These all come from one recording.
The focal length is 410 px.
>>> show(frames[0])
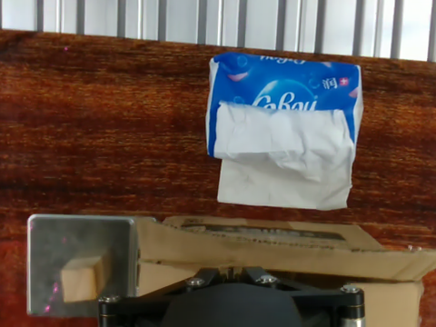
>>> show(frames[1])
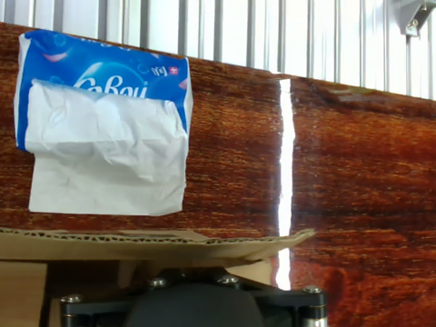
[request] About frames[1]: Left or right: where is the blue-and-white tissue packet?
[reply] Left.
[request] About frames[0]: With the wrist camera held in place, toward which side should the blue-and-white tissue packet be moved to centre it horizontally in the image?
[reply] Left.
